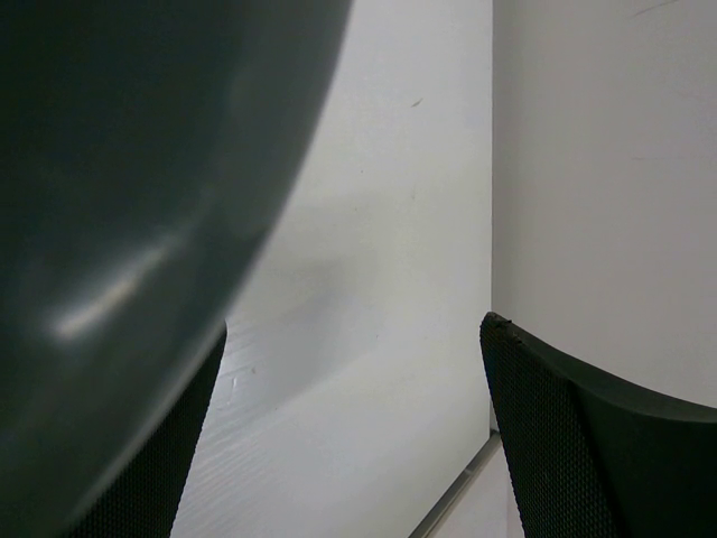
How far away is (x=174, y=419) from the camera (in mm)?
111

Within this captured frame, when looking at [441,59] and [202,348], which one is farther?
[441,59]

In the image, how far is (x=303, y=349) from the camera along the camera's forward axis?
8.88 inches

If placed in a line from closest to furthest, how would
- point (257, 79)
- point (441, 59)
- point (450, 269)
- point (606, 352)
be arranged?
point (257, 79) < point (441, 59) < point (450, 269) < point (606, 352)

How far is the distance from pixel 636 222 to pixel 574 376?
30.2cm

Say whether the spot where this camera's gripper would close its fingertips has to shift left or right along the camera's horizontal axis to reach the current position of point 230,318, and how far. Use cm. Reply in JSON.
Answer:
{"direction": "left", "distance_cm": 5.4}

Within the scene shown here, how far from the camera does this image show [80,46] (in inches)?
5.71

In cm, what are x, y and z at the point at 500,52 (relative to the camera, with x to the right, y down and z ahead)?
(10.7, -17.4, 35.5)

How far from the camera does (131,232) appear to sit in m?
0.165

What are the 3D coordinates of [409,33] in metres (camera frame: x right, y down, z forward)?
(0.025, -0.141, 0.265)

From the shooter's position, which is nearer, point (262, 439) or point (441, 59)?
point (262, 439)

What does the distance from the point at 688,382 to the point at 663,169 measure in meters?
0.167

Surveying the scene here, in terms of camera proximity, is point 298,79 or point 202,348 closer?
point 202,348

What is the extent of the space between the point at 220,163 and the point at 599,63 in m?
0.294

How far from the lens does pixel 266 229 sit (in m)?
0.200

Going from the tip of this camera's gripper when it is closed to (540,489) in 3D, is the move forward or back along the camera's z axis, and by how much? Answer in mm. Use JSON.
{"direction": "back", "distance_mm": 52}

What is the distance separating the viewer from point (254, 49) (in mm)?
190

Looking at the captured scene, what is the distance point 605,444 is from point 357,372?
20.2 cm

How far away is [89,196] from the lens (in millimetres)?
153

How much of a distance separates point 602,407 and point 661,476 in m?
0.015

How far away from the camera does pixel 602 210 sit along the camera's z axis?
34.9cm

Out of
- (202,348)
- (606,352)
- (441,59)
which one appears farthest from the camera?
(606,352)

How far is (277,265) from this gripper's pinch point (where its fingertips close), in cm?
7.1

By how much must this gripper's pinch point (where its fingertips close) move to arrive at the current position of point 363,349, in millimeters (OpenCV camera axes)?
(3, 31, 116)

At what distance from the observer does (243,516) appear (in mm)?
208

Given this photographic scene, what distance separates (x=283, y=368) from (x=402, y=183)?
133 mm

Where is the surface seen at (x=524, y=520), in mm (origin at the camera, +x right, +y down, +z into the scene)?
(39, 63, 107)
